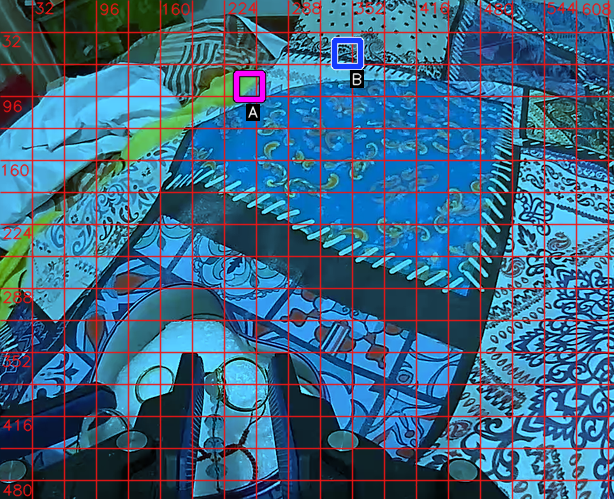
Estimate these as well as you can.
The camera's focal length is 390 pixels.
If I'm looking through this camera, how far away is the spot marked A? 0.482 metres
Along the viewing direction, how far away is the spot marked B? 0.473 metres
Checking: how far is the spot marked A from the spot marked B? 0.138 metres
